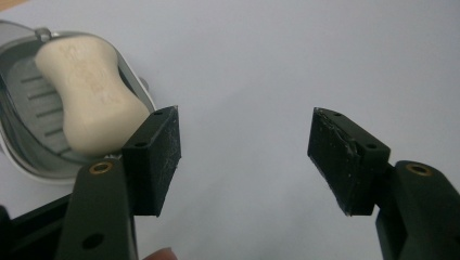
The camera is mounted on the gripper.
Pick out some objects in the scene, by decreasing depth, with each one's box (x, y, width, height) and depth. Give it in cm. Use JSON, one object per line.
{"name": "gray soap dish", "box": [0, 21, 155, 163], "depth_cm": 15.8}
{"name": "beige soap bar", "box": [35, 36, 114, 120], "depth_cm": 14.5}

